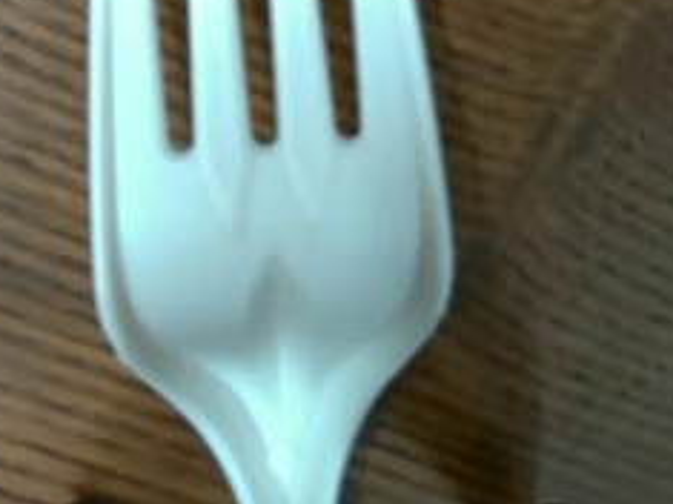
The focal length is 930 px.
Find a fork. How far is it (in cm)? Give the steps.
Pixel: (270, 253)
Opposite edges: (93, 230), (451, 230)
Span in the image = 451 - 93 = 358 px
True span: about 3.3 cm
Distance = focal length * true span / span in the image = 930 * 3.3 / 358 = 8.6 cm
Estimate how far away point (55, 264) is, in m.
0.089
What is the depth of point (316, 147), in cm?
8.4
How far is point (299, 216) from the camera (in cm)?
8.4
